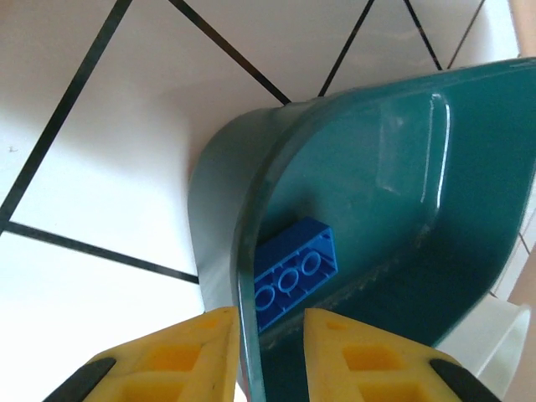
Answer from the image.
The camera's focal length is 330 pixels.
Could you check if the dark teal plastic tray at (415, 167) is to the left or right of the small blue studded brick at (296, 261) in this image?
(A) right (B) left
(A)
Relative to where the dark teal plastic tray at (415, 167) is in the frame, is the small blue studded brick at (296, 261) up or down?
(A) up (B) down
(B)
